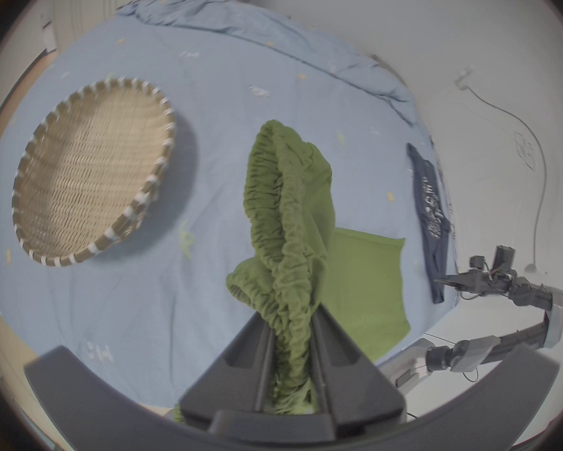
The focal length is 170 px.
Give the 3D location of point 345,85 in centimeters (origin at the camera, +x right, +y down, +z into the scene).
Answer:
(23.7, -53.1, 47.6)

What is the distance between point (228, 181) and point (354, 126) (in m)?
0.419

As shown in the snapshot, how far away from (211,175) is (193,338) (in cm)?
24.6

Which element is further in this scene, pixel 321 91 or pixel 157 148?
pixel 321 91

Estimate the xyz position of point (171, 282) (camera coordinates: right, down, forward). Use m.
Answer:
(-0.152, 0.079, 0.200)

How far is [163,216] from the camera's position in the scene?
0.211m

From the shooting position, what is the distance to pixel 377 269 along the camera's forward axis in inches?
13.21

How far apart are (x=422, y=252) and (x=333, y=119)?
0.524 meters

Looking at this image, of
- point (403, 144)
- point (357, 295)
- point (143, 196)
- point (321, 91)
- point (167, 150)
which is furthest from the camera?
point (403, 144)

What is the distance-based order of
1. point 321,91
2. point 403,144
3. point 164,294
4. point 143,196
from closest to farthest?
point 143,196, point 164,294, point 321,91, point 403,144

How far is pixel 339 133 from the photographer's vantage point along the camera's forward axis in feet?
1.272

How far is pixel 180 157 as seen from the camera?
23.2 cm

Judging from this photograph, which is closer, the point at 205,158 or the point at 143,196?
the point at 143,196

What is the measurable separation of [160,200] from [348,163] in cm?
40.1

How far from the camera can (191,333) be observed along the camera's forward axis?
0.195m

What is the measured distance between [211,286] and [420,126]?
51.65 inches

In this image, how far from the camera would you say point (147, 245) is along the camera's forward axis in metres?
0.196

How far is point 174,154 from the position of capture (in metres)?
0.229

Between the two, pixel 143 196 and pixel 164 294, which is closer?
pixel 143 196

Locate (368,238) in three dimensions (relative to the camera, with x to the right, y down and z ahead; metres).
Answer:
(0.190, 0.029, 0.337)

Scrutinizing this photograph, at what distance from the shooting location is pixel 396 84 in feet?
1.773

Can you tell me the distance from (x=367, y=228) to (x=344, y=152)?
0.646 feet

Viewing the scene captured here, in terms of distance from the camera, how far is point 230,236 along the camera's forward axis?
0.244m
